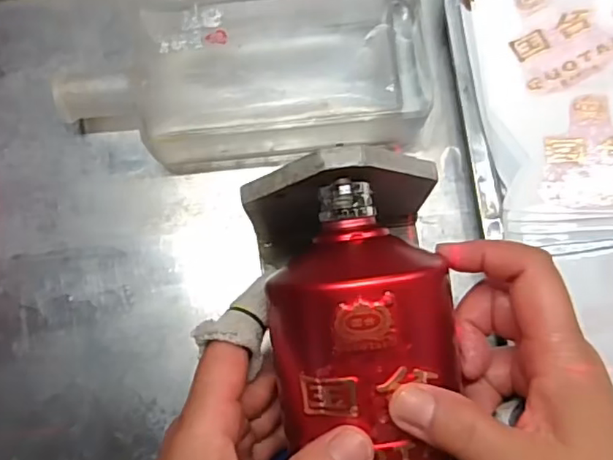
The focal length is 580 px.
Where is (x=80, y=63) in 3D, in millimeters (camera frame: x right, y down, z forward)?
(-156, -114, 406)

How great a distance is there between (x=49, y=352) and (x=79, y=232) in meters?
0.079

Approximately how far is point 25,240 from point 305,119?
0.658 feet

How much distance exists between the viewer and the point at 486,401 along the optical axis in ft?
0.887

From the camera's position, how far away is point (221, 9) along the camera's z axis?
1.176ft

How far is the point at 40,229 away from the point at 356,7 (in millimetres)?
247

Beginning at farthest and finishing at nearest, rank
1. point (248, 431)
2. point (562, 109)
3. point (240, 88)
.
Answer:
point (562, 109)
point (240, 88)
point (248, 431)

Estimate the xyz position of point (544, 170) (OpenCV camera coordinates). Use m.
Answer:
(0.154, -0.038, 0.379)

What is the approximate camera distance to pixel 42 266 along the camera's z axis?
1.238 feet

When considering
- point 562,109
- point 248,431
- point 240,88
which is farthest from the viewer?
point 562,109

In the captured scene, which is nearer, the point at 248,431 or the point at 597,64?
the point at 248,431

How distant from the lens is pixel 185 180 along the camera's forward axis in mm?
393

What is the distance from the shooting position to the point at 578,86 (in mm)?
390

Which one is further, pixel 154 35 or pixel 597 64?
pixel 597 64

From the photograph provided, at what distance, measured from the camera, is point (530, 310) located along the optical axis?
23.3 cm

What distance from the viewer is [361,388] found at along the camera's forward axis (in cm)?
22.6

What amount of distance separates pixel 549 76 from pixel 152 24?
10.14 inches

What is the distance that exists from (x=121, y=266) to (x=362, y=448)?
21.9 cm

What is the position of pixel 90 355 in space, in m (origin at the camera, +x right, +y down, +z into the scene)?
(-0.135, 0.078, 0.363)

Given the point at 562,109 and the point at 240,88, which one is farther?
the point at 562,109

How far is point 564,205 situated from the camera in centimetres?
37.5

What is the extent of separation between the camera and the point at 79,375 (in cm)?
36.1

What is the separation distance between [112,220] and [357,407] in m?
0.227
